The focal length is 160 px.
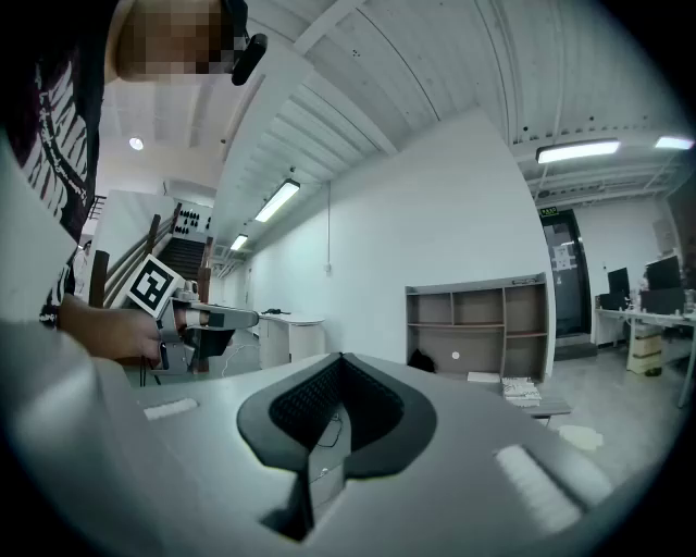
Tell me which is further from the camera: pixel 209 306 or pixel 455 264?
pixel 455 264

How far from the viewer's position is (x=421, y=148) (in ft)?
4.118

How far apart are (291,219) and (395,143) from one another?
6.896ft

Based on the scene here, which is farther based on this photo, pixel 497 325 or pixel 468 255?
pixel 468 255

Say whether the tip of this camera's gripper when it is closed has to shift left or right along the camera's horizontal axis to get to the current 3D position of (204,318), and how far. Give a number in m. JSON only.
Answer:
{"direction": "left", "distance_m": 0.189}

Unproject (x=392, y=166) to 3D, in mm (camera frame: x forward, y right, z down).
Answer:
(1474, 458, -1102)

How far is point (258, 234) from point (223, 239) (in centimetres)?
125.7

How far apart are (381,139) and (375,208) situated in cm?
66.9

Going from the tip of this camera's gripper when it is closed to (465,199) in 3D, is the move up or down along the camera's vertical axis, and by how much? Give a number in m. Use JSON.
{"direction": "up", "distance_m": 0.605}

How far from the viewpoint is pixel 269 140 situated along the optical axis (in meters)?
1.425

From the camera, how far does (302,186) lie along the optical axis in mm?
2268

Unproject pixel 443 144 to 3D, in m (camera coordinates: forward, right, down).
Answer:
(1.108, 0.851, -1.161)

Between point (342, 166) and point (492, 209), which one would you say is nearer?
point (492, 209)

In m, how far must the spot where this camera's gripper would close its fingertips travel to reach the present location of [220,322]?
0.195

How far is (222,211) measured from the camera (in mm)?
2301

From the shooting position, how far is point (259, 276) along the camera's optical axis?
12.206 feet

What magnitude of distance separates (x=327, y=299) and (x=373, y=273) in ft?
2.227

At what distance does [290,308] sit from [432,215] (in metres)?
2.246

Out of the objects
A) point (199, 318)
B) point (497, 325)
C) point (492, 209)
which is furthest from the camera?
point (492, 209)

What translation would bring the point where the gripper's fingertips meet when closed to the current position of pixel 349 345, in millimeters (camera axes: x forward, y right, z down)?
(1481, 32, 659)

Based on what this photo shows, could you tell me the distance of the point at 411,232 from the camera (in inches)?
50.40

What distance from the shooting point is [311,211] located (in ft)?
7.878

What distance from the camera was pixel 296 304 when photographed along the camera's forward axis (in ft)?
7.756

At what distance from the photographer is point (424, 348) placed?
3.554 ft

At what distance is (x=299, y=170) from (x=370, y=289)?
1.805 m

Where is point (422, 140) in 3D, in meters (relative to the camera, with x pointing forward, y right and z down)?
(1.250, 0.729, -1.298)

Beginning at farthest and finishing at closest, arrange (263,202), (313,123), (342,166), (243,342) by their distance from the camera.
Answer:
(243,342), (263,202), (342,166), (313,123)
